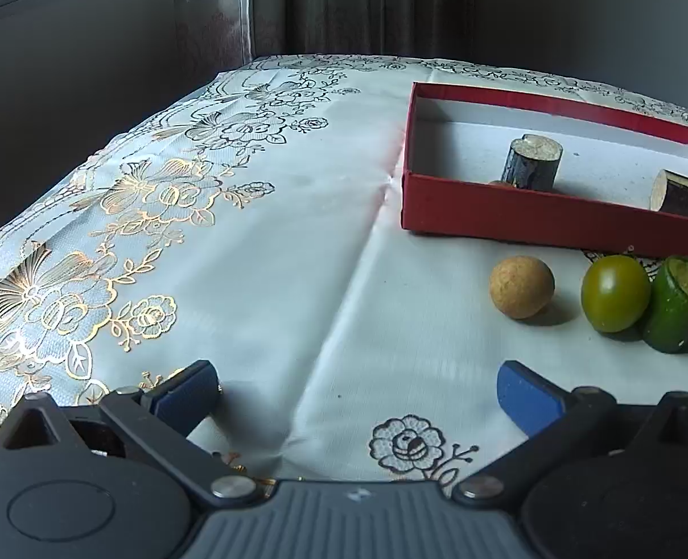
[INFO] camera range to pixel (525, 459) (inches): 2.7
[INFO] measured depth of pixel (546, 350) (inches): 6.4
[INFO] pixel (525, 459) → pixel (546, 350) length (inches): 4.3
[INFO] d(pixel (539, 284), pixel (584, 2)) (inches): 48.2
